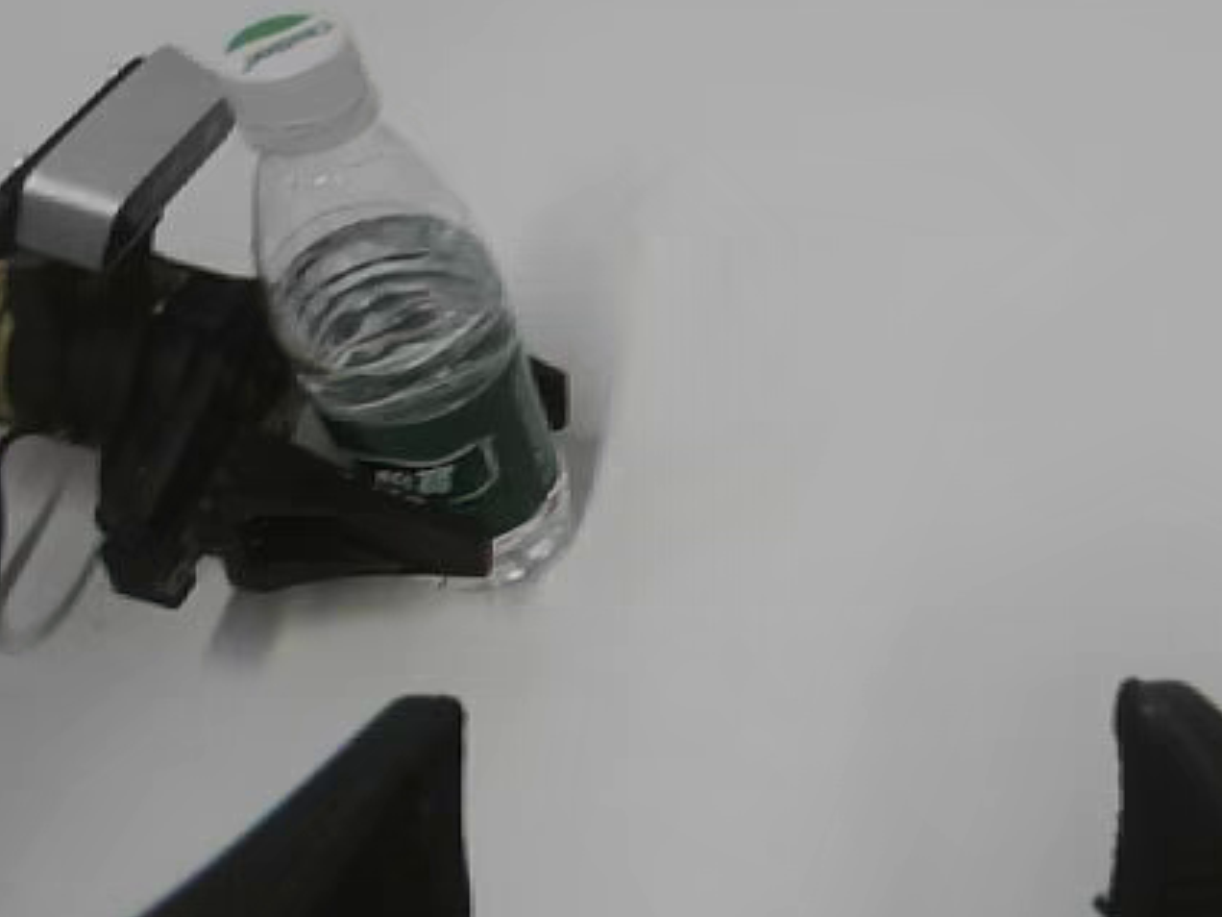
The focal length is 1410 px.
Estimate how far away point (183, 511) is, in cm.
37.9
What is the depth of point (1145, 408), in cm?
45.7
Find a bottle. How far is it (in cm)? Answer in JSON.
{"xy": [384, 286], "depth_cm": 34.8}
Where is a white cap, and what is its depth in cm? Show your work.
Location: (295, 82)
Edges: (234, 107), (357, 58)
Apparent size = sqrt((357 - 234)^2 + (107 - 58)^2) = 132 px
Physical size ≈ 3.1 cm
Depth = focal length * physical size / apparent size = 1410 * 3.1 / 132 = 33.1 cm
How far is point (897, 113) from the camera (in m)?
0.552
